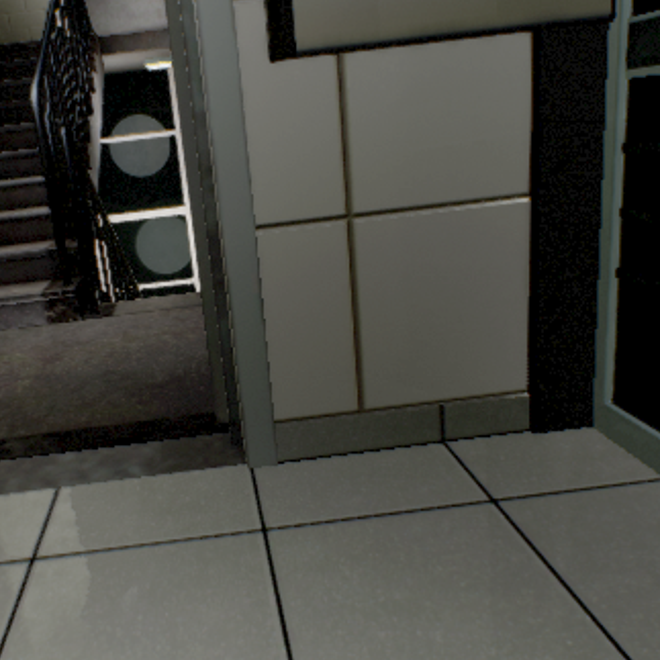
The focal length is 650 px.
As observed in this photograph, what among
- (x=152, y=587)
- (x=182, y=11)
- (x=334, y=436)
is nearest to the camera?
(x=152, y=587)

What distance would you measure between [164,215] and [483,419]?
6.46 metres

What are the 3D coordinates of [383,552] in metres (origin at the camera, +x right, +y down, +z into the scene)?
(0.09, 0.44, 1.34)

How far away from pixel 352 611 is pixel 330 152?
3.16 feet

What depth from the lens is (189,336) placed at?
2.78 m

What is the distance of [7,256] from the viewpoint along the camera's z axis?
323 cm

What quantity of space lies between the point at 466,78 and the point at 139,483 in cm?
124

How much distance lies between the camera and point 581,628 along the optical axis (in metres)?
1.16

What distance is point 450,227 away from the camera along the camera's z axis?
1.63 m

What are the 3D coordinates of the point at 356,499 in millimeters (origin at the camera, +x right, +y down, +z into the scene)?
(49, 383, 1527)

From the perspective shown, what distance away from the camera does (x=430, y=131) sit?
1.56 m

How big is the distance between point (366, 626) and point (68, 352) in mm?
1961

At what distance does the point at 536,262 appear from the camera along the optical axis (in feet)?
5.49

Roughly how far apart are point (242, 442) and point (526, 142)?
1.03 meters

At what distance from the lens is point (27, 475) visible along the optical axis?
1670 millimetres

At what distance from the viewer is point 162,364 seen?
2.45 metres

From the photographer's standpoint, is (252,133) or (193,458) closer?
(252,133)

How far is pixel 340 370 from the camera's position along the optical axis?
1.68 metres

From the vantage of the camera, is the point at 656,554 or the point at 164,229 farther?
the point at 164,229

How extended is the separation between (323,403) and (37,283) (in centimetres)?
224

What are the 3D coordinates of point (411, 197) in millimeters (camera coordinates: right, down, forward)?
(180, -315, 1591)

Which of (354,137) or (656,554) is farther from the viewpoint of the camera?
(354,137)

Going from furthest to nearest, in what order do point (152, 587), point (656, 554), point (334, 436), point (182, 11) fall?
point (334, 436), point (182, 11), point (656, 554), point (152, 587)
